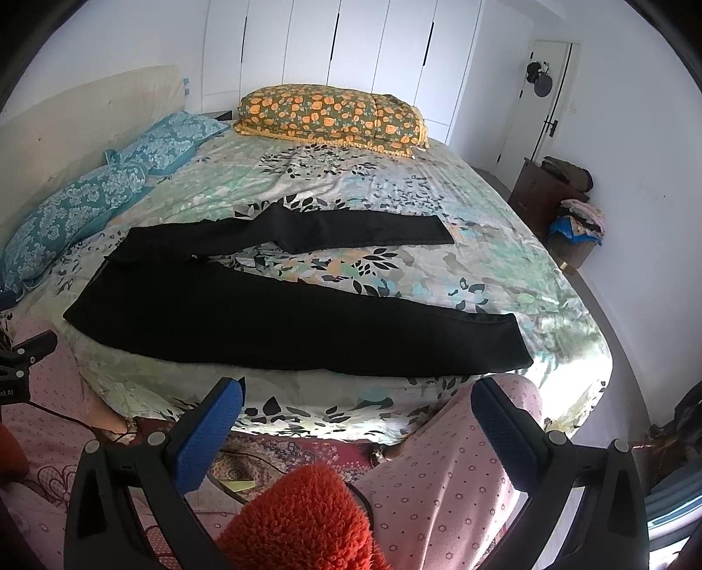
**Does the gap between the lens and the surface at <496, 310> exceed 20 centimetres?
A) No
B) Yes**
B

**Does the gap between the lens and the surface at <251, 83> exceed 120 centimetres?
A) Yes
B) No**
A

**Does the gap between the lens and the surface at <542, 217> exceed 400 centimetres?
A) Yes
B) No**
B

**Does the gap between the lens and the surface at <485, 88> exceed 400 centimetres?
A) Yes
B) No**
B

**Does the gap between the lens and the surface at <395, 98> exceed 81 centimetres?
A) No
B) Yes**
B

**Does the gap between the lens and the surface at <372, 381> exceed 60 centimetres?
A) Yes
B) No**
B

